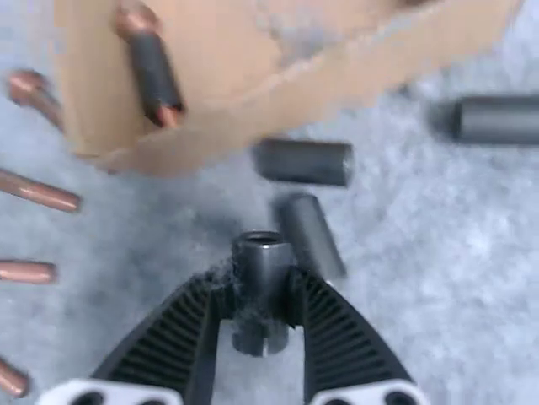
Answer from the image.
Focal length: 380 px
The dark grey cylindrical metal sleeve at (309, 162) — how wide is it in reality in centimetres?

1.6

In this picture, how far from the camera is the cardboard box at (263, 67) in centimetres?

17.2

